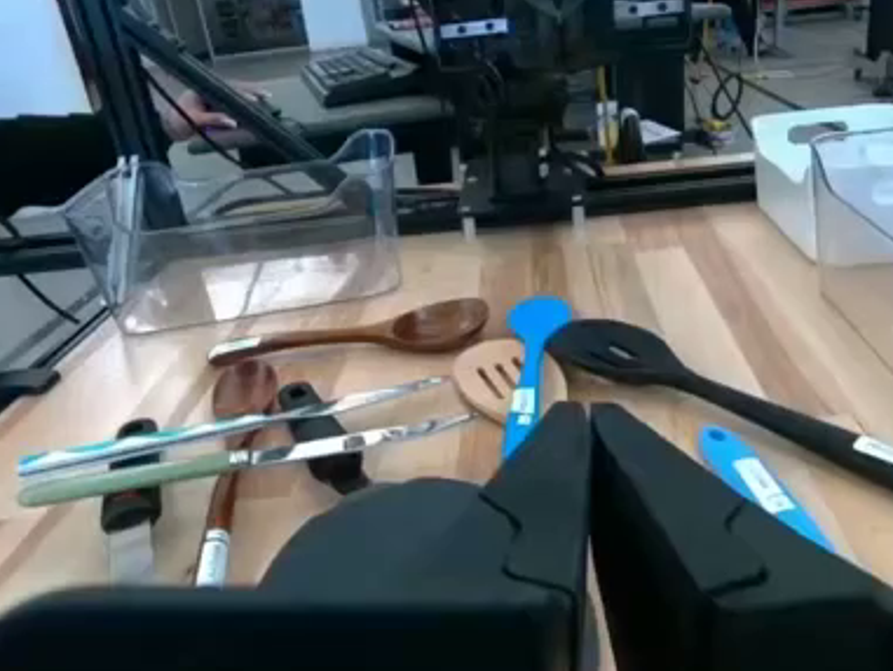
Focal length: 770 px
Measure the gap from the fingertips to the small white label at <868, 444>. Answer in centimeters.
roughly 30.1 centimeters
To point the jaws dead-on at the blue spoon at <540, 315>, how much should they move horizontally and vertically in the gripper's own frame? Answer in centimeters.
right 0.5 centimeters, then down 14.0 centimeters
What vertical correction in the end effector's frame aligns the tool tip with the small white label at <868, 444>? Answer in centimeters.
down 13.4 centimeters
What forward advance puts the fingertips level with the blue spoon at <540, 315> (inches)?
roughly 15.8 inches
